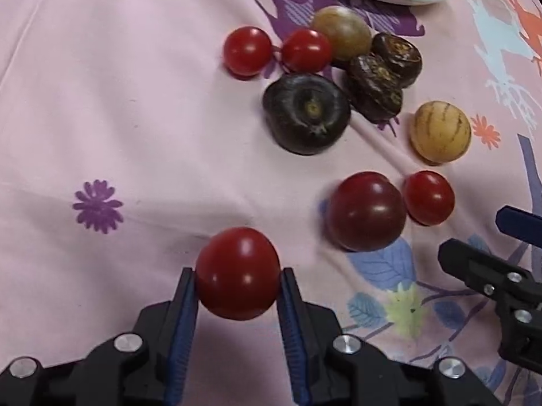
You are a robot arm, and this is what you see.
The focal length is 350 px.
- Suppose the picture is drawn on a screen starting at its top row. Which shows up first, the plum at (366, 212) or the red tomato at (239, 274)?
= the plum
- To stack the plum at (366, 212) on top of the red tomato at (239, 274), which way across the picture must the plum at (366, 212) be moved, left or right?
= left
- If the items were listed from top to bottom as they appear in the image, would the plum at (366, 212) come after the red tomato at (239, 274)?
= no
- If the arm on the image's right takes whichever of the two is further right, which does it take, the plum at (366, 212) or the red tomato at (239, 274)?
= the plum
